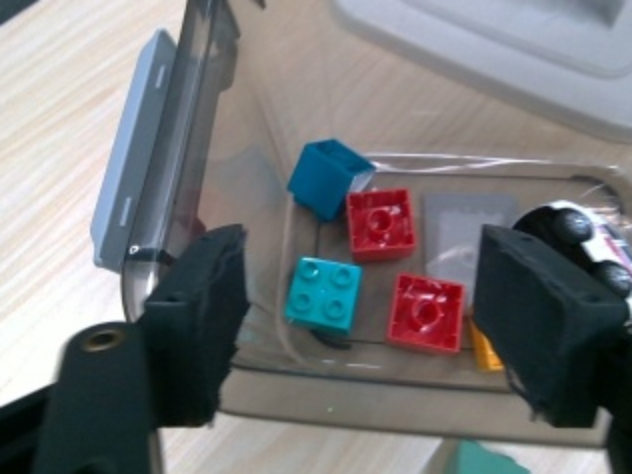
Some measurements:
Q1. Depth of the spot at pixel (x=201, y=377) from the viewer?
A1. About 7cm.

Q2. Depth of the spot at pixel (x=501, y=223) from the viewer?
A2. About 24cm.

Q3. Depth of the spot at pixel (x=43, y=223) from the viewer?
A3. About 26cm.

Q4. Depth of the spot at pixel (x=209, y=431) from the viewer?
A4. About 21cm.

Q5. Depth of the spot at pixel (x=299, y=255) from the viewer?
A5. About 24cm.

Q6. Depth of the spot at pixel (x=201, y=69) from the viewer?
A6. About 14cm.

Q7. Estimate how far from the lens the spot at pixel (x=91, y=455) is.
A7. Roughly 5cm.

